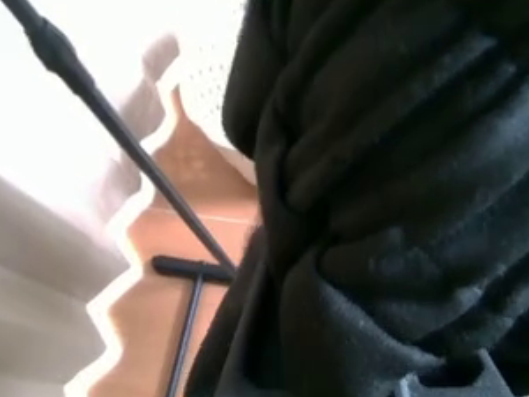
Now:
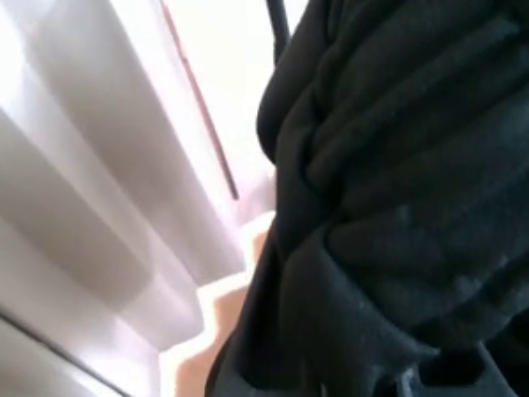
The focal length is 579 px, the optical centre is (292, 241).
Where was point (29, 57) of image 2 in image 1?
out of view
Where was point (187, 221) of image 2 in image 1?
[35, 243]
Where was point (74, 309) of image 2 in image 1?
out of view
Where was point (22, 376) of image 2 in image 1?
out of view
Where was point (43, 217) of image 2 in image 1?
out of view
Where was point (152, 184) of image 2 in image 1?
out of view
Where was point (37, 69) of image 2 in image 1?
out of view
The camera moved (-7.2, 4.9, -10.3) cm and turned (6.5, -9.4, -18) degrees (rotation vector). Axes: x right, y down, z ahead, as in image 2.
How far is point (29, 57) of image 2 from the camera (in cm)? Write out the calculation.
Same point in image 1: out of view, so can't triangulate
Depth by eye: about 76.7 cm
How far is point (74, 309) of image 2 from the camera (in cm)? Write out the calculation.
Same point in image 1: out of view, so can't triangulate
Depth by eye: about 103.0 cm
